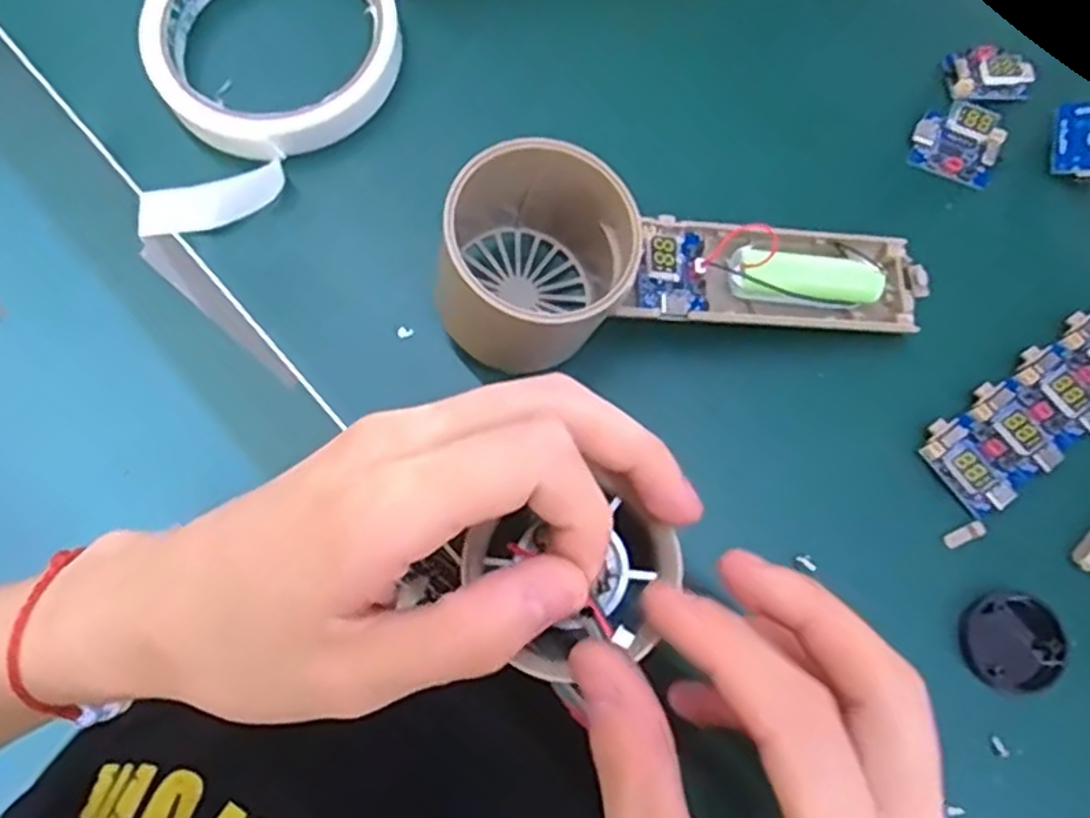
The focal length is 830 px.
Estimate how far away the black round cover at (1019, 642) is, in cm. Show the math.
Edges: (958, 642), (1068, 642)
Real size ≈ 3.4 cm
Apparent size = 1068 - 958 = 110 px
Distance from the camera = focal length × real size / apparent size = 830 × 3.4 / 110 = 25.7 cm
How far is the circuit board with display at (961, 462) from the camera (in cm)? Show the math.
Edges: (931, 425), (1002, 511)
Real size ≈ 3.6 cm
Apparent size = √((1002 - 931)² + (511 - 425)²) = 112 px
Distance from the camera = focal length × real size / apparent size = 830 × 3.6 / 112 = 26.7 cm
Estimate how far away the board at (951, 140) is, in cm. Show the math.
Edges: (914, 125), (999, 157)
Real size ≈ 3.3 cm
Apparent size = √((999 - 914)² + (157 - 125)²) = 91 px
Distance from the camera = focal length × real size / apparent size = 830 × 3.3 / 91 = 30.1 cm
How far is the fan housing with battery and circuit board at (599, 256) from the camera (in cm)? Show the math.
Edges: (435, 291), (906, 240)
Real size ≈ 15.2 cm
Apparent size = √((906 - 435)² + (291 - 240)²) = 474 px
Distance from the camera = focal length × real size / apparent size = 830 × 15.2 / 474 = 26.6 cm
